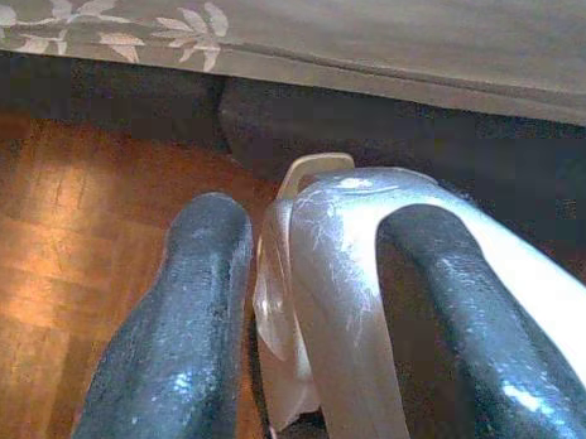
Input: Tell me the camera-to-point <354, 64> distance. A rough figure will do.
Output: 0.24 metres
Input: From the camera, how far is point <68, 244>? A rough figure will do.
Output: 0.59 metres
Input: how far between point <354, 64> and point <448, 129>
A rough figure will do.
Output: 0.08 metres
